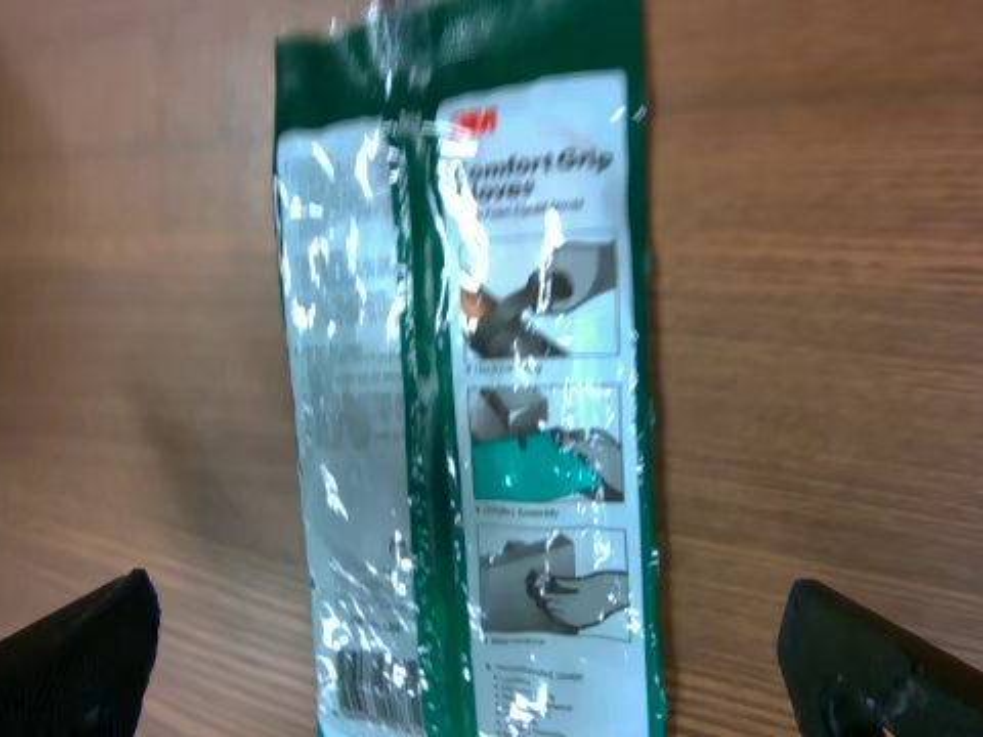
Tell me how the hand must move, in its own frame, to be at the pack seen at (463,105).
0.003 meters to the left, 0.058 meters up, 0.168 meters forward
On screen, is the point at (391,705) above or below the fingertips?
below
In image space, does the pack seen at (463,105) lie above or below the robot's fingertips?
above
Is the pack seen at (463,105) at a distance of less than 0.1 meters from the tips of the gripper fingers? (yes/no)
no
